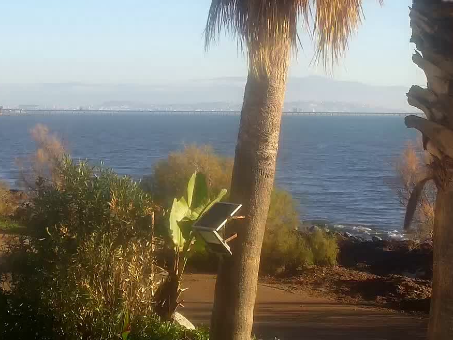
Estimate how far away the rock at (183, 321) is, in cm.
945.3
